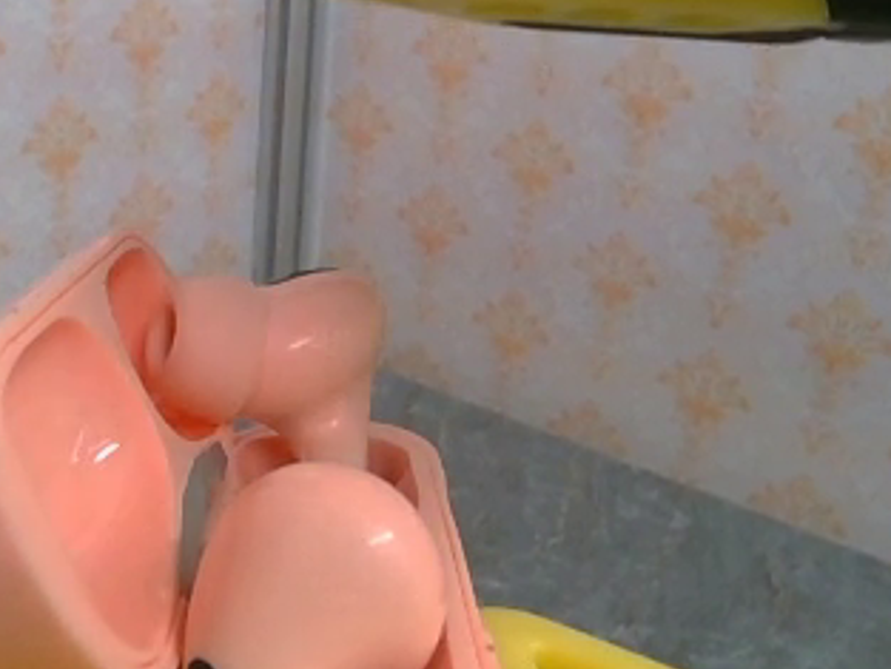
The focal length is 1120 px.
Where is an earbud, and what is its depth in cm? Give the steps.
Pixel: (314, 616)
Opposite edges: (189, 613), (445, 613)
Span in pixels = 445 - 189 = 256 px
True span ≈ 1.6 cm
Distance from the camera = focal length × true span / span in pixels = 1120 × 1.6 / 256 = 7.0 cm
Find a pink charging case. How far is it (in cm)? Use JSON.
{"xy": [18, 479], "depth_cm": 6.2}
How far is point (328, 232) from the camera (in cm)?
87.5
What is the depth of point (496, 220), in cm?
78.3
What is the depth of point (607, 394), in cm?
76.0
